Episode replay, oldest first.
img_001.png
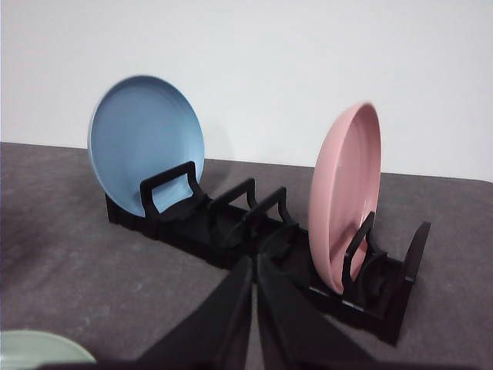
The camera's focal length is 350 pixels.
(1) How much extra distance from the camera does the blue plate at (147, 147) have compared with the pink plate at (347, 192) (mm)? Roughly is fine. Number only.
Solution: 93
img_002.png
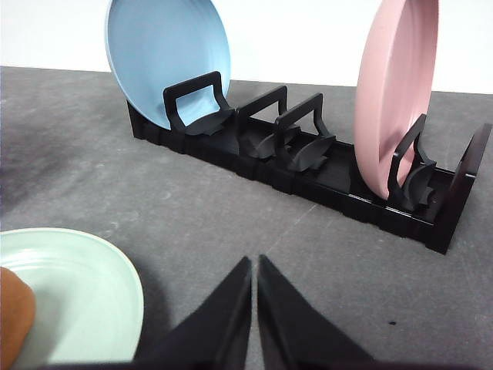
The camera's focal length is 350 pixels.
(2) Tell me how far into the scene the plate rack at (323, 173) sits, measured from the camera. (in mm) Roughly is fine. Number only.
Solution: 405
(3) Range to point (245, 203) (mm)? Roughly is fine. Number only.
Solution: 357
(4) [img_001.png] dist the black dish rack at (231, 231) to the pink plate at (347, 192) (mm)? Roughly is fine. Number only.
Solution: 154
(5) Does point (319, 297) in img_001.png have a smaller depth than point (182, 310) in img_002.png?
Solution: Nope
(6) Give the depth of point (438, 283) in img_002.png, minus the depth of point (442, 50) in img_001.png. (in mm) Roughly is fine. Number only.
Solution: -359
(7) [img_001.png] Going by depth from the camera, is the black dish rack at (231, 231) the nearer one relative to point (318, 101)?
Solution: Yep
